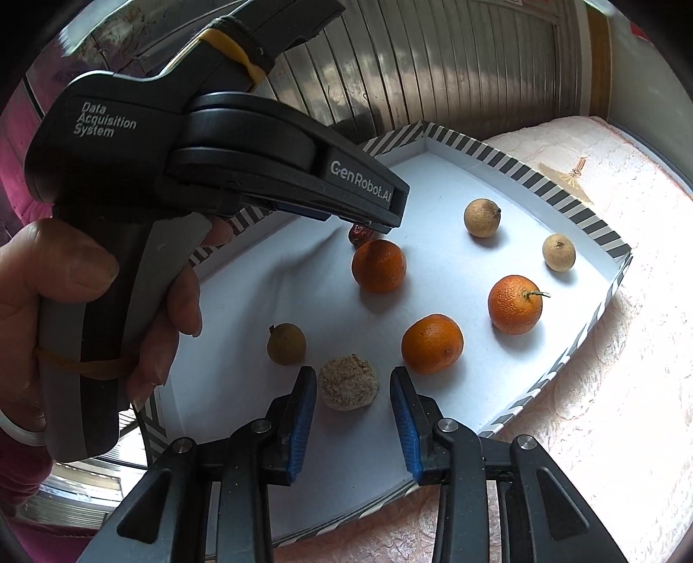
What's the range from the camera to pixel (x=262, y=409)? Tell me briefly. Answer: 151 mm, roughly.
Camera distance of pixel (x=383, y=181)? Answer in a sentence. Answer: Pixel (x=383, y=181) sits about 81 mm away.
What's the range from the camera to pixel (x=208, y=271)? Answer in a sentence. Answer: Pixel (x=208, y=271) sits about 221 mm away.
Is pixel (x=216, y=346) less than 80 mm out from the lens? Answer: No.
